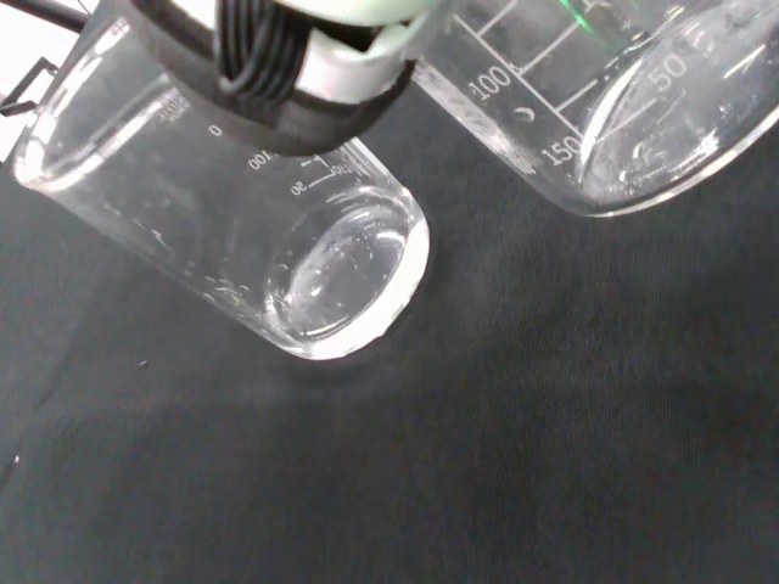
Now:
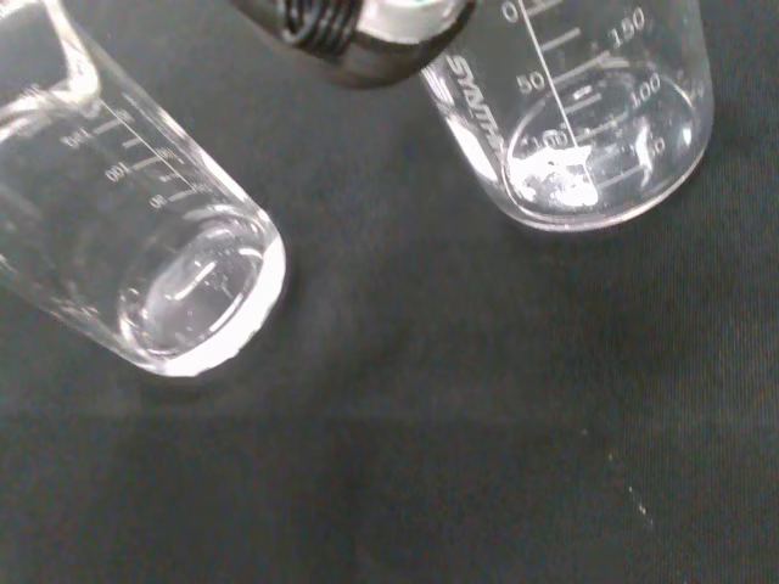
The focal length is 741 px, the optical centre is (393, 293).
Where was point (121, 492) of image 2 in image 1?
[276, 477]
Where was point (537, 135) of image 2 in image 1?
moved
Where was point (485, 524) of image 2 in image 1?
[691, 493]
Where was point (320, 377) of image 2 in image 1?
[478, 349]
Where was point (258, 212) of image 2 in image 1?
[400, 190]
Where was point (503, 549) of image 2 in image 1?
[717, 519]
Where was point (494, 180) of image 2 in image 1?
moved
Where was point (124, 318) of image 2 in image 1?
[271, 301]
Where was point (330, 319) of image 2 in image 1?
[484, 290]
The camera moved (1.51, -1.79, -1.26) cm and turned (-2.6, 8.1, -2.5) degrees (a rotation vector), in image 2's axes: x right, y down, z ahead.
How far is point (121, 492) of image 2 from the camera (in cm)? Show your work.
Match in image 1: (276, 477)
Lens distortion: small
With the camera's turn undone = (276, 477) rotated by (2.6, -8.1, 2.5) degrees = (160, 440)
Shift in y = 440 − 492 = -52 px
Pixels from centre = 440 − 293 = 147 px
Depth = (focal length × move down − pixels from centre × move ahead) / shift = (741 × (-1.79) − 147 × (-1.26)) / (-52) = (-1326.39 − (-185.22)) / (-52) = -1141.17 / (-52) = 21.9 cm
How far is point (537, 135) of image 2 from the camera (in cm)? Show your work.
Match in image 1: it moved, so can't triangulate
Depth by eye ≈ 17.8 cm
